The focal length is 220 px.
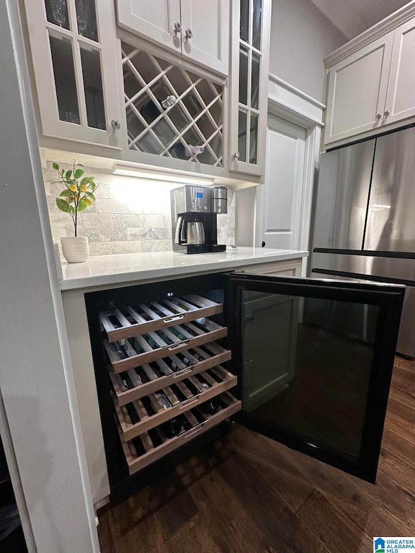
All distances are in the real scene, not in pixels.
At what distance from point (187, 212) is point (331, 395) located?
4.00 feet

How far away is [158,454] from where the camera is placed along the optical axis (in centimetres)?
83

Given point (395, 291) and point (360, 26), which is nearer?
point (395, 291)

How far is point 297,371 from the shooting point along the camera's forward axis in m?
1.26

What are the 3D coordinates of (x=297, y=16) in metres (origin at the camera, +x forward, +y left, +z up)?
(1.82, -0.75, 2.16)

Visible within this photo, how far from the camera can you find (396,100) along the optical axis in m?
1.74

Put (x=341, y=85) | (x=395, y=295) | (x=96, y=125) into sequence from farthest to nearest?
(x=341, y=85) > (x=96, y=125) > (x=395, y=295)

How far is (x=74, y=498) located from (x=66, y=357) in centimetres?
36

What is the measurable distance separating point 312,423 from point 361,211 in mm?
1770

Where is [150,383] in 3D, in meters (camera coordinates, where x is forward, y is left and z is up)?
(0.82, 0.22, -0.40)

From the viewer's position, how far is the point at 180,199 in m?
1.31

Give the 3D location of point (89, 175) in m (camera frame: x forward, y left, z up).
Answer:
(1.20, 0.64, 0.55)

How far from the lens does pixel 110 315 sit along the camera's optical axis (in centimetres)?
98

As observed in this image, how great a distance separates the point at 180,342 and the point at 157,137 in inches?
38.8

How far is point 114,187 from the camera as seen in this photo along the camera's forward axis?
4.17 ft

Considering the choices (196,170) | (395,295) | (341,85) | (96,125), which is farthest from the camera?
(341,85)

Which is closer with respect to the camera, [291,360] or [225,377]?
[225,377]

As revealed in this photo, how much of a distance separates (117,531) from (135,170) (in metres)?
1.55

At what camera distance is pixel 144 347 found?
91 cm

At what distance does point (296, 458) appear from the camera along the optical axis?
3.58 ft

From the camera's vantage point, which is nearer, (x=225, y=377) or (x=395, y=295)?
(x=395, y=295)

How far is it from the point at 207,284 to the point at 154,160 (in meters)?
0.65

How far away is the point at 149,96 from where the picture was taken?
1038 mm
